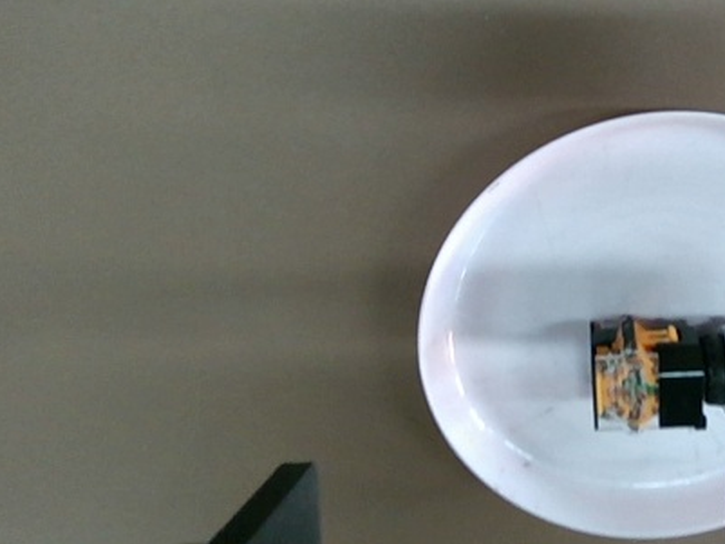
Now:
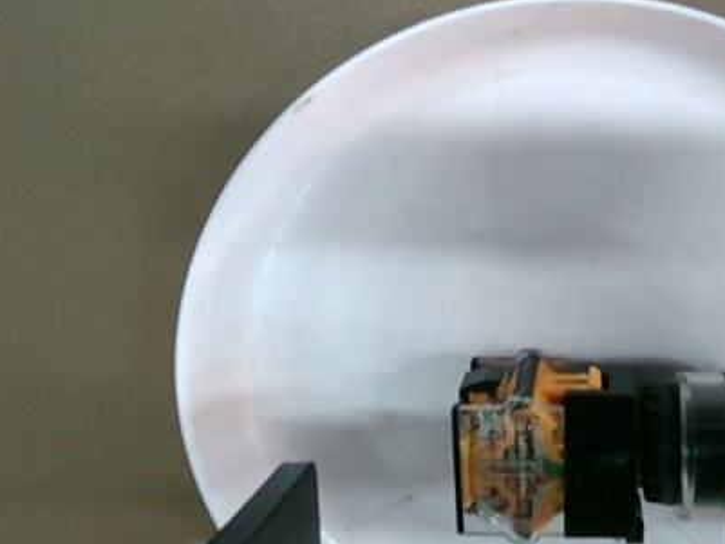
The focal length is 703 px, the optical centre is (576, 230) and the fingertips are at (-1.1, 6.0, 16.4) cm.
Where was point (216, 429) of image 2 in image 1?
[437, 376]
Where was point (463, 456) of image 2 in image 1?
[598, 386]
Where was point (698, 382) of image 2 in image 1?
out of view
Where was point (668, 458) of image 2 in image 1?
[721, 379]
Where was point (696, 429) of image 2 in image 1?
out of view
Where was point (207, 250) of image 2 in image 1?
[433, 274]
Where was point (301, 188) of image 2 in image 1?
[484, 230]
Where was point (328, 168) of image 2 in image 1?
[500, 215]
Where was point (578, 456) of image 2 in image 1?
[667, 382]
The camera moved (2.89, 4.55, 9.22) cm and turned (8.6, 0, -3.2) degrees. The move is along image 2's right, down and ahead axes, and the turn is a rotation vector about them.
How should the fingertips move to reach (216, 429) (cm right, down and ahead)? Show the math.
Match in image 1: (437, 376)
Lens distortion: small
Without the rotation = (437, 376) rotated by (-8.6, 0, 3.2) degrees = (420, 482)
Shift in x = 420 − 216 = 204 px
Pixels from centre = 420 − 576 = -156 px
Depth = (focal length × move right − pixels from centre × move ahead) / shift = (703 × 2.89 − (-156) × 9.22) / 204 = (2031.67 − (-1438.32)) / 204 = 3469.99 / 204 = 17.0 cm
Right of the camera = (x − centre x) × depth / focal length = (216 − 576) × 17.0 / 703 = -8.7 cm
Down from the camera = (y − centre y) × depth / focal length = (429 − 230) × 17.0 / 703 = 4.8 cm
Offset = (right, down, depth) − fingertips = (-8.7, 4.8, 17.0) − (-1.1, 6.0, 16.4) = (-7.6, -1.2, 0.6) cm
If I closed now, would that point be between the fingertips? no
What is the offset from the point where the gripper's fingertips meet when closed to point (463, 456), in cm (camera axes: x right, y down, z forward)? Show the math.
Match in image 1: (598, 386)
Lens distortion: small
Without the rotation = (598, 386) rotated by (-8.6, 0, 3.2) degrees = (587, 502)
Shift in x = 587 − 463 = 124 px
Pixels from centre = 587 − 576 = 11 px
Depth = (focal length × move right − pixels from centre × move ahead) / shift = (703 × 2.89 − 11 × 9.22) / 124 = (2031.67 − 101.42) / 124 = 1930.25 / 124 = 15.6 cm
Right of the camera = (x − centre x) × depth / focal length = (463 − 576) × 15.6 / 703 = -2.5 cm
Down from the camera = (y − centre y) × depth / focal length = (456 − 230) × 15.6 / 703 = 5.0 cm
Offset = (right, down, depth) − fingertips = (-2.5, 5.0, 15.6) − (-1.1, 6.0, 16.4) = (-1.4, -1.0, -0.8) cm
If I closed now, would that point be between the fingertips? maybe
